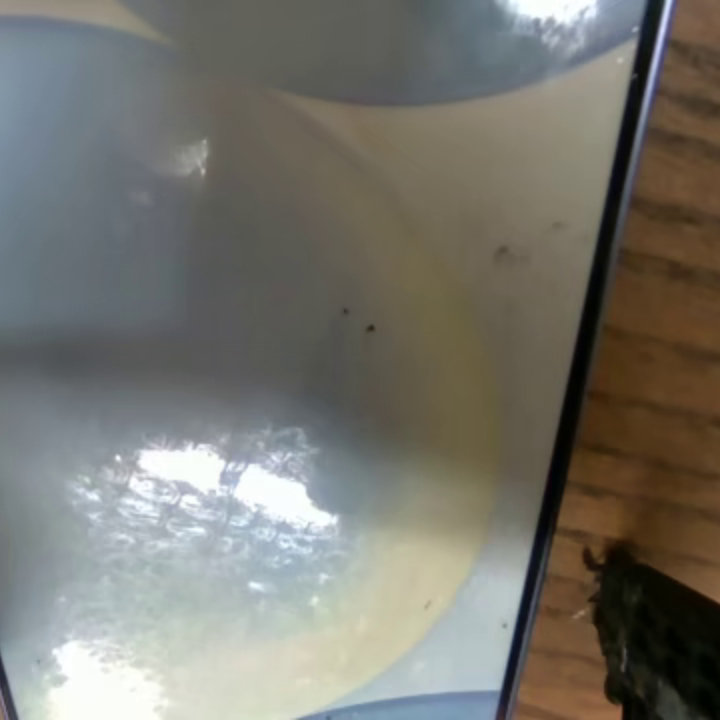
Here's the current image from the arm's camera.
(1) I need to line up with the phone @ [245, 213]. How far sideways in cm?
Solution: Left 0.5 centimetres
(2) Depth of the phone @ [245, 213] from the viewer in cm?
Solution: 6.9 centimetres
